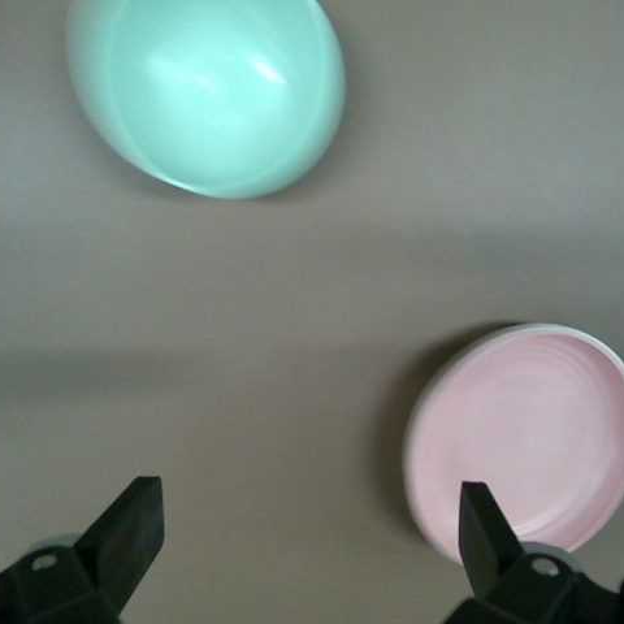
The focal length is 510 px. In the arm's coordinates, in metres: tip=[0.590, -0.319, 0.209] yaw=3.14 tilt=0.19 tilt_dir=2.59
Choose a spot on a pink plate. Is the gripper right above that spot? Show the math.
Pink plate: pixel (534, 412)
Where the gripper would land: (283, 349)
Gap right in the image ≈ 0.193 m
Gap up in the image ≈ -0.058 m
Image right, in the arm's axes = (cos(yaw), sin(yaw)) = (cos(3.14), sin(3.14)) = (-1.000, 0.002)
Image up, in the arm's axes = (-sin(yaw), cos(yaw)) = (-0.002, -1.000)
Move = gap right · image right + gap up · image up = 0.193 · (-1.000, 0.002) + (-0.058) · (-0.002, -1.000) = (-0.193, 0.058) m
Goal = tip + move = (0.590, -0.319) + (-0.193, 0.058) = (0.397, -0.261) m
Distance to move = √((-0.193)² + 0.058²) = 0.202 m
Lined up (within 0.02 m)? 0.202 ≥ 0.02, so no
